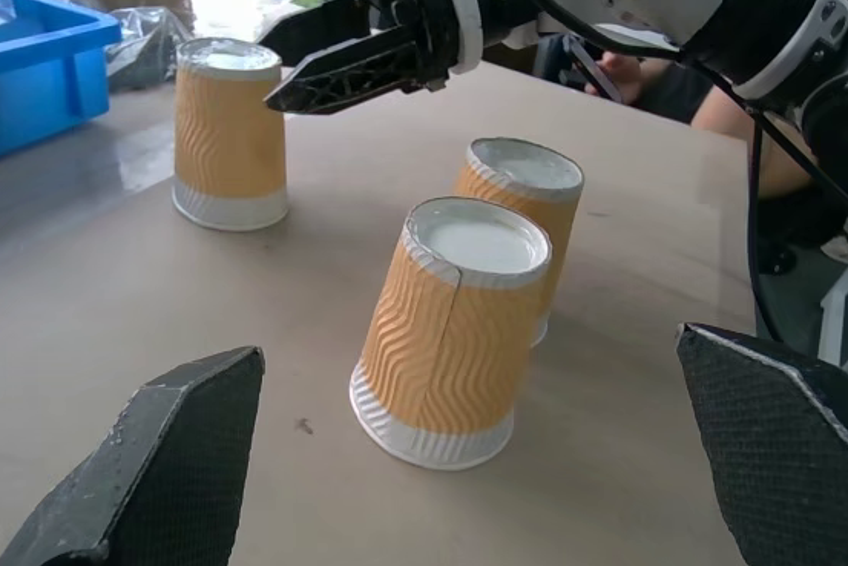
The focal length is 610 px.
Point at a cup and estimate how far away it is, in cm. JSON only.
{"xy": [437, 376], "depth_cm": 21.3}
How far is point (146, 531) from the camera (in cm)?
6.2
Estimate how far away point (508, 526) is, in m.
0.21
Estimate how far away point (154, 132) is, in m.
0.41
